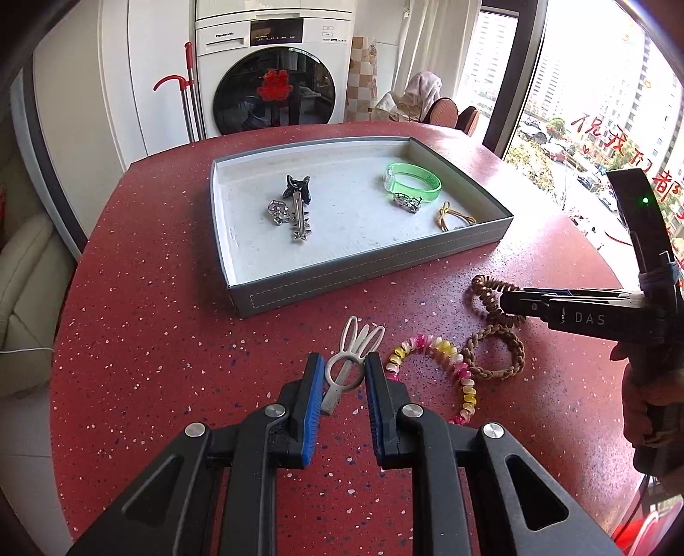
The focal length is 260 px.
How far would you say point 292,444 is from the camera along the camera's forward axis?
0.214ft

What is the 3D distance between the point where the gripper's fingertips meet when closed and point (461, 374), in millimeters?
88

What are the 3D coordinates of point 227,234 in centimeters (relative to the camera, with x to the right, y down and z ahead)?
(-11.1, -5.5, 22.8)

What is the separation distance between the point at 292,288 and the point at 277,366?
0.053 metres

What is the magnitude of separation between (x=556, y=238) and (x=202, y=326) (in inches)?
17.86

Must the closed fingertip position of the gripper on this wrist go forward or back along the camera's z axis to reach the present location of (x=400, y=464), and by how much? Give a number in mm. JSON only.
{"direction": "back", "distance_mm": 67}

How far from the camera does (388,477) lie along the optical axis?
0.125m

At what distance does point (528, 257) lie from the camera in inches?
10.11

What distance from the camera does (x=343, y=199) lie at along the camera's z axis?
0.271m

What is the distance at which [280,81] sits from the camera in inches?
28.87

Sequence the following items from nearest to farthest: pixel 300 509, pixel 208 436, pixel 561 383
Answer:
1. pixel 208 436
2. pixel 300 509
3. pixel 561 383

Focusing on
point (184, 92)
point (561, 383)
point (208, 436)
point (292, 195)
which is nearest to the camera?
point (208, 436)

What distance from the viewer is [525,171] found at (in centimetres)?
349.3

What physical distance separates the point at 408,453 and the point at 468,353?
5.35 inches

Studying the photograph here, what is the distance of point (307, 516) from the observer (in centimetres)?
10.8

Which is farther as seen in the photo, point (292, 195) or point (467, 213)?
point (467, 213)

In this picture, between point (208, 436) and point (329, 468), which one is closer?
point (208, 436)

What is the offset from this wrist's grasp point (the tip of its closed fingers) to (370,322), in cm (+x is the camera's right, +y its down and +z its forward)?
(1.9, -1.3, 5.7)

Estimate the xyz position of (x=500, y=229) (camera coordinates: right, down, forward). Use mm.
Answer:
(167, -67, 243)

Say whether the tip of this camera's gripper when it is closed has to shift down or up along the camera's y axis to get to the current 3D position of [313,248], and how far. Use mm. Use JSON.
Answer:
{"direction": "up", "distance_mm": 72}

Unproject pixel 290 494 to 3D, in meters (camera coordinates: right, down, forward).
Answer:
(-0.031, 0.114, 0.115)

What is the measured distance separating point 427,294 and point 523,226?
8.77 inches

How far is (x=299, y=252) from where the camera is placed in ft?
0.719

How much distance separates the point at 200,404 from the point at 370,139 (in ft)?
1.199

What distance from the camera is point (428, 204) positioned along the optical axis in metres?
0.283

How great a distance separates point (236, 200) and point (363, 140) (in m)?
0.193

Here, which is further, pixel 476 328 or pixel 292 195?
pixel 292 195
